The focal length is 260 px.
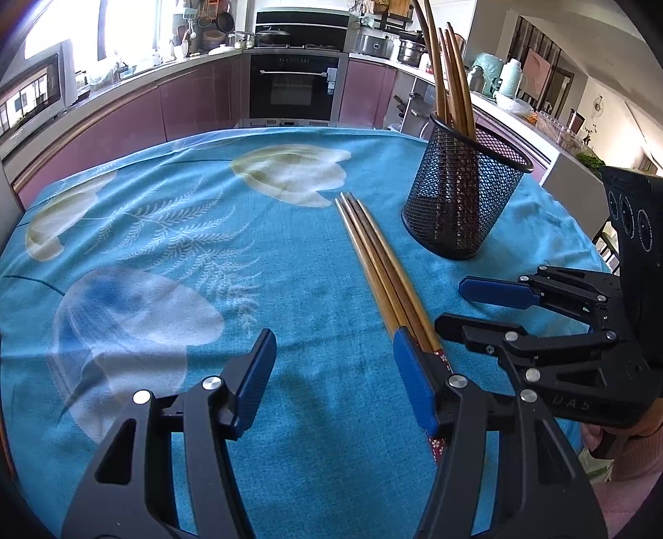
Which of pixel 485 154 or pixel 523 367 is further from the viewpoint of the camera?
pixel 485 154

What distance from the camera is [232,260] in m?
0.166

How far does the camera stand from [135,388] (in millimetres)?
96

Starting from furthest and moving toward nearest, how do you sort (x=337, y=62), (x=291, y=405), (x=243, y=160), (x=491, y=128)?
(x=337, y=62) > (x=491, y=128) > (x=243, y=160) > (x=291, y=405)

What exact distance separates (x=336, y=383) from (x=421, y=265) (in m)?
0.111

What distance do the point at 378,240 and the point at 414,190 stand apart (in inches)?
2.23

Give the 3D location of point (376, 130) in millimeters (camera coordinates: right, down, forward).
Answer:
(63, -202, 335)

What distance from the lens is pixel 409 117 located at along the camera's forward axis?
1452 mm

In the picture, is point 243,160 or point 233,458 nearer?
point 233,458

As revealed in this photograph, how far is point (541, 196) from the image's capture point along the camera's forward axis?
1.124ft

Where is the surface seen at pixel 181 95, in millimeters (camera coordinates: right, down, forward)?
(-720, -807, 834)

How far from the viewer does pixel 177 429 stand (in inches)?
2.40

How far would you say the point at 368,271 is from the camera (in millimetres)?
172

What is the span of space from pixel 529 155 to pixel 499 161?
69.2 centimetres

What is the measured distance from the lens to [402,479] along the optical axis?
0.301 ft

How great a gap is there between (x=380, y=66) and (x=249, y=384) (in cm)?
243.6

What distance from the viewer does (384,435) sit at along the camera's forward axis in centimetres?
10.8

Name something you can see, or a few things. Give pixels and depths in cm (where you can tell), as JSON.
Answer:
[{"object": "black mesh holder", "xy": [462, 199]}, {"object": "table", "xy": [166, 231], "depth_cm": 17.3}, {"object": "oven", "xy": [296, 84], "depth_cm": 179.7}]
